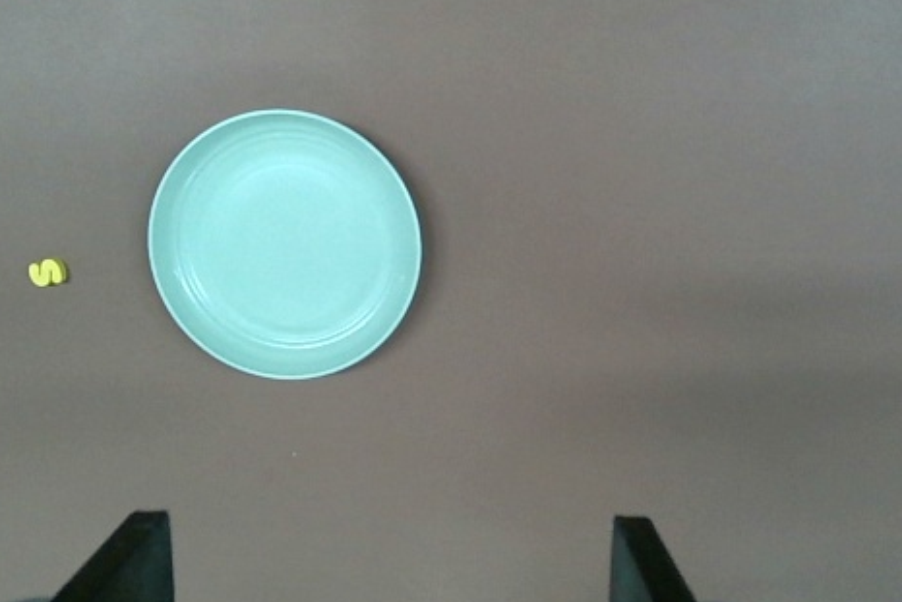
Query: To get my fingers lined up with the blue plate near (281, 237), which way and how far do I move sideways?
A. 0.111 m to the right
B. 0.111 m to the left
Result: B. 0.111 m to the left
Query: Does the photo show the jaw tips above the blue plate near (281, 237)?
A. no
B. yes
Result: A. no
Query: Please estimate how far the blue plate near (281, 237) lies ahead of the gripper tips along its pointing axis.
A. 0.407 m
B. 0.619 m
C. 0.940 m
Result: A. 0.407 m
